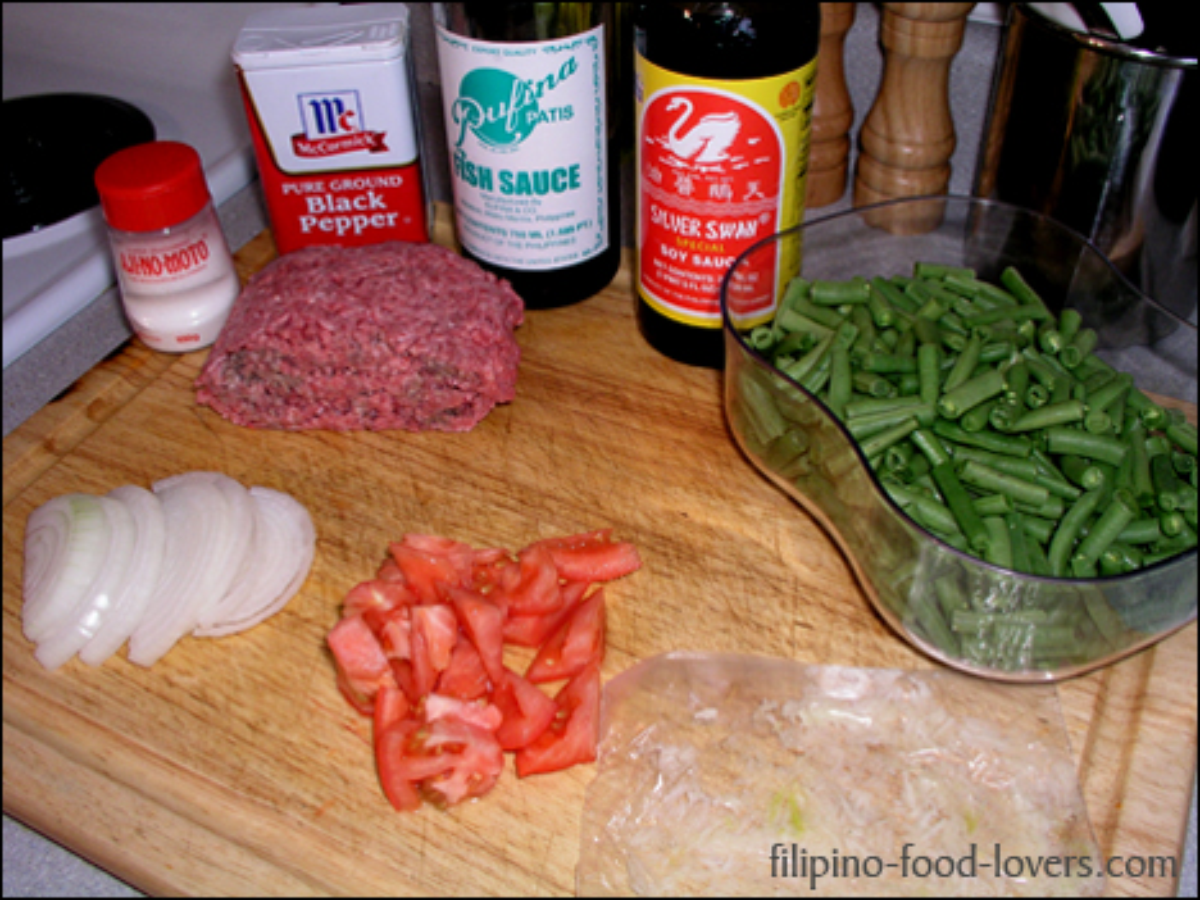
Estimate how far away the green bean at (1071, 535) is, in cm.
38.5
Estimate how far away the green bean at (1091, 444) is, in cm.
40.0
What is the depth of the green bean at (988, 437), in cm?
40.9
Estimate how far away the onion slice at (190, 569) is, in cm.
40.4
